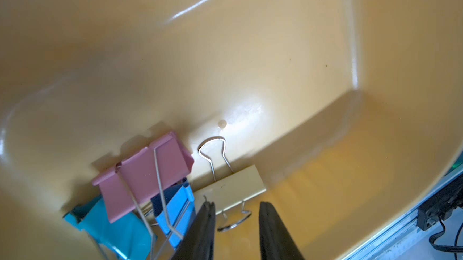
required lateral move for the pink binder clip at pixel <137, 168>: left
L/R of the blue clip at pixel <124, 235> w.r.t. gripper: left
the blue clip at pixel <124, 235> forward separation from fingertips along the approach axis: 5 millimetres
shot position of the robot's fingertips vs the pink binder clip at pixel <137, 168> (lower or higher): lower
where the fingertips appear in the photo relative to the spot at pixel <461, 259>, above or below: above
